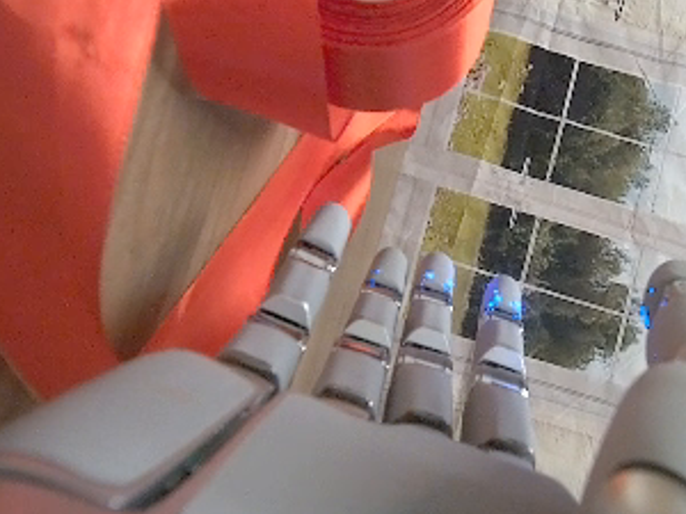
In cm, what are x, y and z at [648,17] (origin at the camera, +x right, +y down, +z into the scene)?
(37.3, -27.6, 57.9)

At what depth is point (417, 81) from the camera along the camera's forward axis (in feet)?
0.59

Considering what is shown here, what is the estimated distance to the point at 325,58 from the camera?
17.2 centimetres

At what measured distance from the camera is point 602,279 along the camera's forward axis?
54.8cm

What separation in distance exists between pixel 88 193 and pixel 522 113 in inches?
22.60

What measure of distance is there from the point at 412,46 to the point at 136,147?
8.6 centimetres

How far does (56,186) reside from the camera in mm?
109

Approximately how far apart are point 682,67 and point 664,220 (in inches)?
7.02

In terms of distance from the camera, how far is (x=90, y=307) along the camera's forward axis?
0.12m

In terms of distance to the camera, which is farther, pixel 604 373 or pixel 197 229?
pixel 604 373

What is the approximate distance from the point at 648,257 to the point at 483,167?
0.22m

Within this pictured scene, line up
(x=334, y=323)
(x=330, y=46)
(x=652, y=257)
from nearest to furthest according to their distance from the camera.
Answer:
1. (x=330, y=46)
2. (x=334, y=323)
3. (x=652, y=257)

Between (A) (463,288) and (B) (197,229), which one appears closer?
(B) (197,229)

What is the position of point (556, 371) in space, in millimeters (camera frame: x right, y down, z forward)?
(248, 122, 545)

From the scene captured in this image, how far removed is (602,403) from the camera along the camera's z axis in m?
0.53

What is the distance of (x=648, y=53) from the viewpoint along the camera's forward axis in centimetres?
57.2

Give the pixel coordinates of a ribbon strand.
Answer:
(30, 129)

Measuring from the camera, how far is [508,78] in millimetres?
605
